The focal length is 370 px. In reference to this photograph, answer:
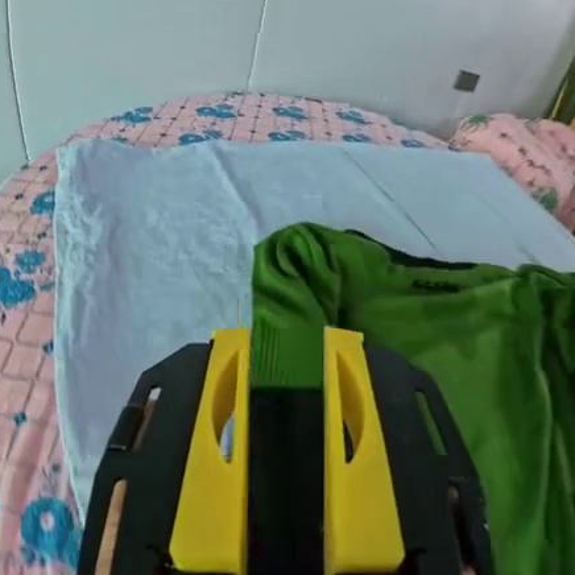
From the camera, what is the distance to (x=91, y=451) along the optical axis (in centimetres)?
22.7

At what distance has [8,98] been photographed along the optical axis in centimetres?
52.3

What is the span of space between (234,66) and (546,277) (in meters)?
0.752

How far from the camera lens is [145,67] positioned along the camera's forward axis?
25.88 inches

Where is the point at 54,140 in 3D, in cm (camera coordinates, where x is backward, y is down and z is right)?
(-64.0, -30.9, -46.2)

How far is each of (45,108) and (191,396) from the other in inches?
29.90

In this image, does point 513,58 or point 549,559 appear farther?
point 513,58

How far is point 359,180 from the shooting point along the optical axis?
24.68 inches

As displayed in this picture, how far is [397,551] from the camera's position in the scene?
0.056 m

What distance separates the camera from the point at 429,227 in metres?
0.577

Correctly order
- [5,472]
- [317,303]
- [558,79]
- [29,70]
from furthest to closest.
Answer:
1. [558,79]
2. [29,70]
3. [317,303]
4. [5,472]

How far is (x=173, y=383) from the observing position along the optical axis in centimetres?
9.3

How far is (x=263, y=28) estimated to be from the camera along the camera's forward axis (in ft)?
2.414

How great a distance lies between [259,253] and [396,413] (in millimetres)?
344

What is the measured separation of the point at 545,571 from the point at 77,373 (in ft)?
1.533

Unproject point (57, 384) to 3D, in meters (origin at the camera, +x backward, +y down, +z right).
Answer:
(-0.256, 0.072, -0.184)

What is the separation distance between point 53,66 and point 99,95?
0.114 metres

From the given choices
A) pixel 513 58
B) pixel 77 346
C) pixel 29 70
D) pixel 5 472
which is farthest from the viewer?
pixel 513 58

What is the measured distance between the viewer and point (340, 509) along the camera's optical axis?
64mm

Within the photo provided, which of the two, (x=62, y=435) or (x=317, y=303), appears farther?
(x=317, y=303)

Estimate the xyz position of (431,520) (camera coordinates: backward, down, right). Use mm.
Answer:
(-61, 45, 29)

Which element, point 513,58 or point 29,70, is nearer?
point 29,70

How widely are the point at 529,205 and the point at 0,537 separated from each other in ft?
3.527
